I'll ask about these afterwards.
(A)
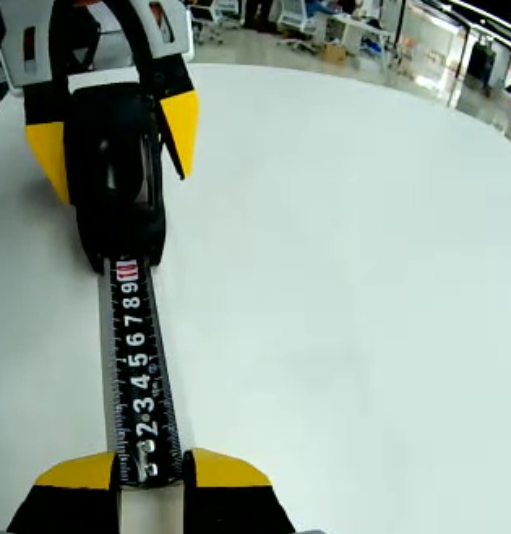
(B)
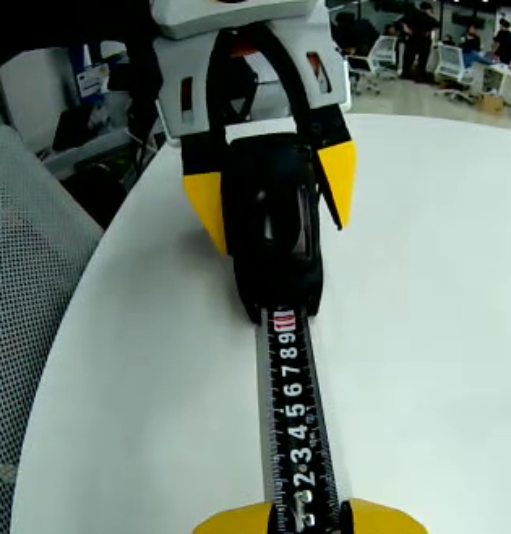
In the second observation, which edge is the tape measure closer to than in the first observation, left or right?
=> Right.
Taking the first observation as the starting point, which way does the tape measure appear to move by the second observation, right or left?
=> Right.
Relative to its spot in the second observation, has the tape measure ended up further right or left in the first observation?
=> Left.
